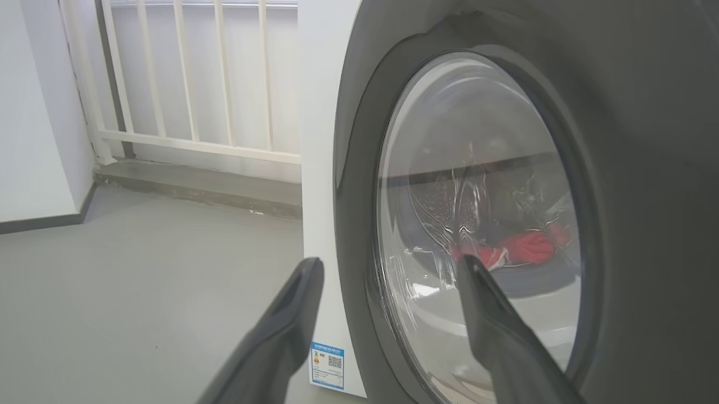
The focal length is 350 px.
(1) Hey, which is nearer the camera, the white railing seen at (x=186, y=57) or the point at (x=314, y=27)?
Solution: The point at (x=314, y=27) is nearer.
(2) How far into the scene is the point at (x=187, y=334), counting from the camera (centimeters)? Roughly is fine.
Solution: The camera is 84 cm from the point at (x=187, y=334).
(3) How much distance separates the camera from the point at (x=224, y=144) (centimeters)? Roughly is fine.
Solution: 129 cm from the camera.
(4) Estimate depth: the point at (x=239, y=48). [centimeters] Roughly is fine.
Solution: About 111 cm from the camera.
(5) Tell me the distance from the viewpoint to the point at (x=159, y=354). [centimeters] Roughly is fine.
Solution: 78 cm.
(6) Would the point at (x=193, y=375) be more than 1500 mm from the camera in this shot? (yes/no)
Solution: No.
